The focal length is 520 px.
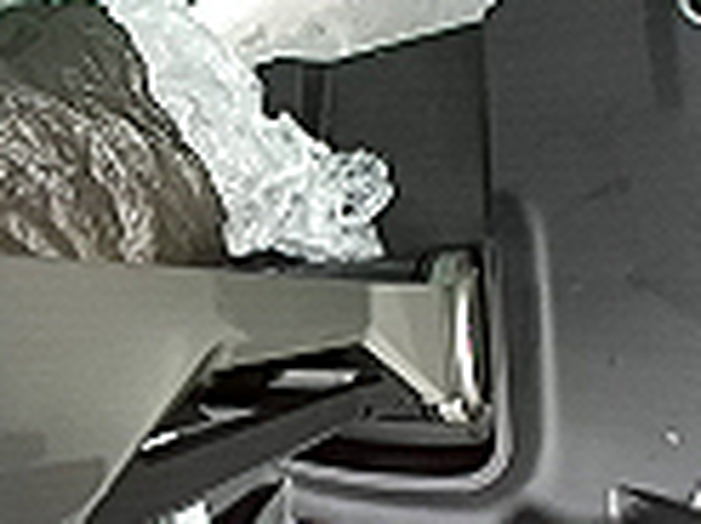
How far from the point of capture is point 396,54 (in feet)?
1.594

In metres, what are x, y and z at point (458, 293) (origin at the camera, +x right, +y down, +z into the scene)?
(0.072, 0.021, 0.339)

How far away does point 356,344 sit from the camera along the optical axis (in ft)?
0.807

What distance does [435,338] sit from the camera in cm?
31.1

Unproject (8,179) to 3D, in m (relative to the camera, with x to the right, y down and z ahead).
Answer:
(-0.161, -0.039, 0.252)

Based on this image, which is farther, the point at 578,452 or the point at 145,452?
the point at 578,452

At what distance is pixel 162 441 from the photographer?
17.0cm

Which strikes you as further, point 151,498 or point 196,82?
point 196,82

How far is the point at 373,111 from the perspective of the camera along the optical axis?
48.8cm

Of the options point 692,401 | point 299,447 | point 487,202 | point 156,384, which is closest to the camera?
point 156,384

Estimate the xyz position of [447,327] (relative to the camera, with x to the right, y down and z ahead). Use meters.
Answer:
(0.062, 0.042, 0.327)

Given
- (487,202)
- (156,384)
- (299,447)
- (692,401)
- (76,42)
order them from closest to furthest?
(156,384)
(299,447)
(76,42)
(692,401)
(487,202)

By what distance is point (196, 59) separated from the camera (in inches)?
12.56

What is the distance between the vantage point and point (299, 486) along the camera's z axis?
43.6 centimetres

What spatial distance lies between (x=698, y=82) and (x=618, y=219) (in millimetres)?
113

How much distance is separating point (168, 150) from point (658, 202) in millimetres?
328

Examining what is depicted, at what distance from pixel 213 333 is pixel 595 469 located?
29.8 cm

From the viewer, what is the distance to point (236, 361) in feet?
0.568

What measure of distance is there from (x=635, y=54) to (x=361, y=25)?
0.502 meters

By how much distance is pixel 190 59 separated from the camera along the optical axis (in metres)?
0.317

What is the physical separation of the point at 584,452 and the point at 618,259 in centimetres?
13.8

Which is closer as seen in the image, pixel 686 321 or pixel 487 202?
pixel 686 321

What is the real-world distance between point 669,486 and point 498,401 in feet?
0.394
